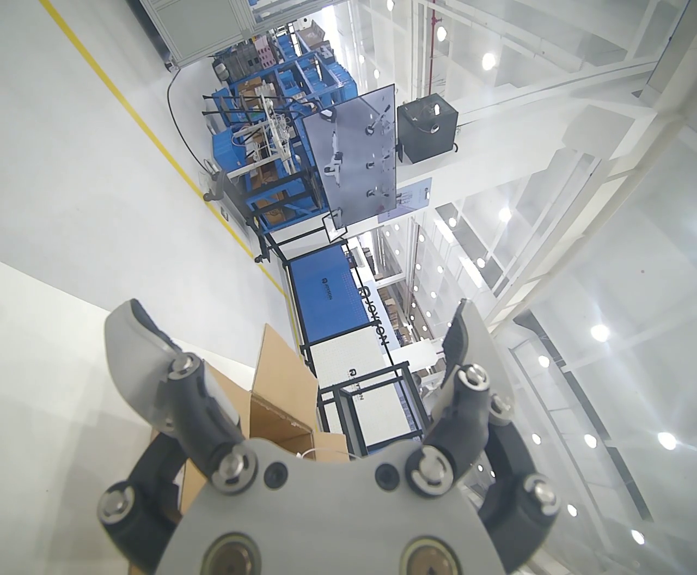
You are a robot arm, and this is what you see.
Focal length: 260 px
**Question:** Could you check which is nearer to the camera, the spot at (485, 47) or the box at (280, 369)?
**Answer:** box at (280, 369)

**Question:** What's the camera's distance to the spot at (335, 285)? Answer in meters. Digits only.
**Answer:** 3.917

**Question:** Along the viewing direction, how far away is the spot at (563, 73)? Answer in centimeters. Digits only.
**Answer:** 292.4

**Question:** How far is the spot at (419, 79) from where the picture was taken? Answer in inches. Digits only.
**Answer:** 188.1

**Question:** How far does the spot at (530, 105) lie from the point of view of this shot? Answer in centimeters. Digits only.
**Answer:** 328.7

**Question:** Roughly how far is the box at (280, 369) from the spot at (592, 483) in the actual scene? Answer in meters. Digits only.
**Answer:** 6.857

